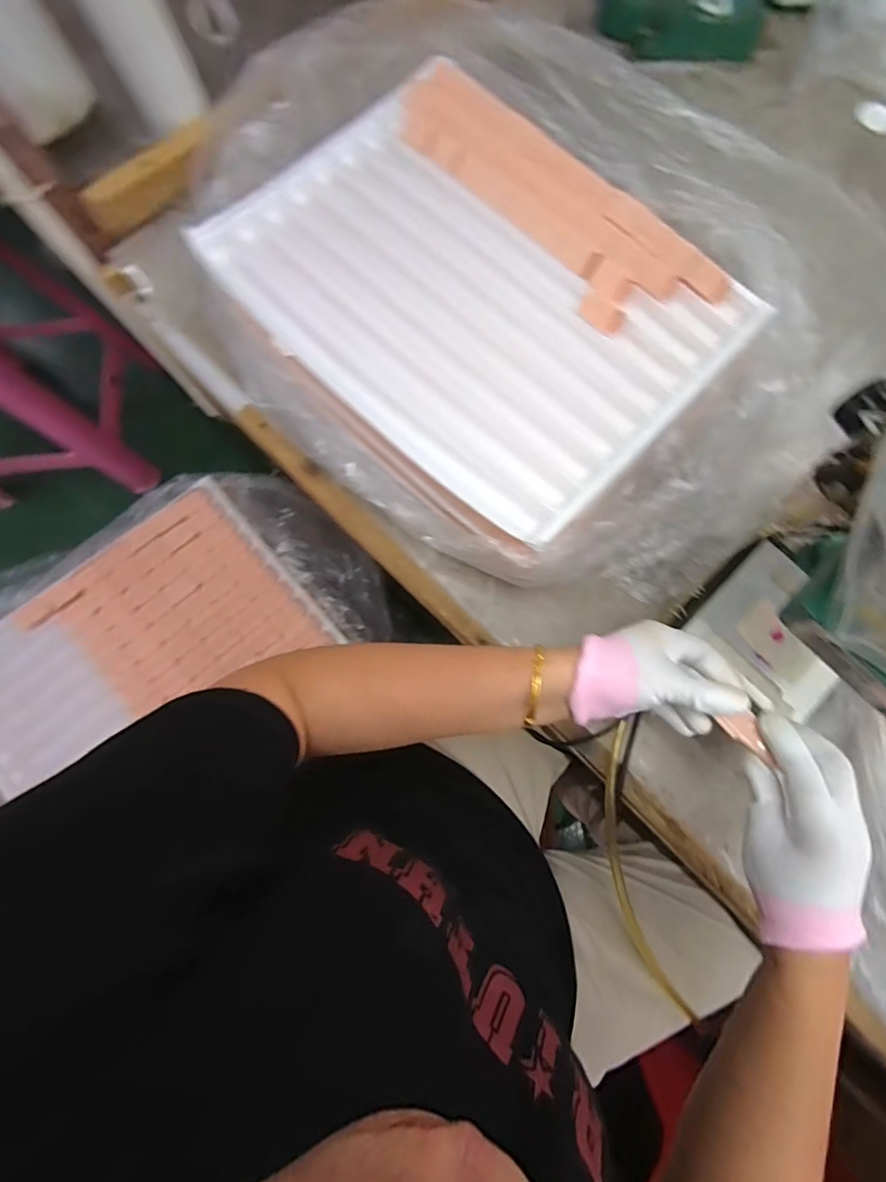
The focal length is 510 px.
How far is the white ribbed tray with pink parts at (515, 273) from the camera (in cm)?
42.3
